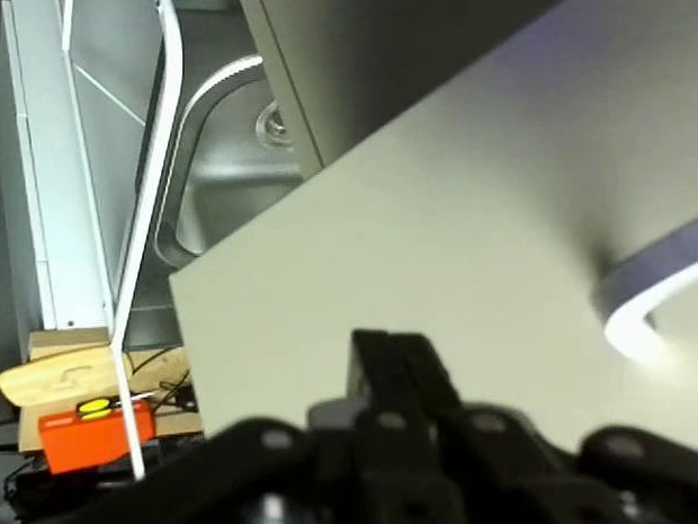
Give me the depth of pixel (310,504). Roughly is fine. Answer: around 0.12 meters
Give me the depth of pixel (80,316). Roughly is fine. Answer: around 1.10 meters
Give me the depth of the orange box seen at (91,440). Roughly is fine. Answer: around 1.25 meters
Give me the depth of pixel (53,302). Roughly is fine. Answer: around 1.10 meters
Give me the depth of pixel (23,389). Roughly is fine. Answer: around 1.12 meters
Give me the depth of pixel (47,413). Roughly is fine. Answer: around 1.23 meters
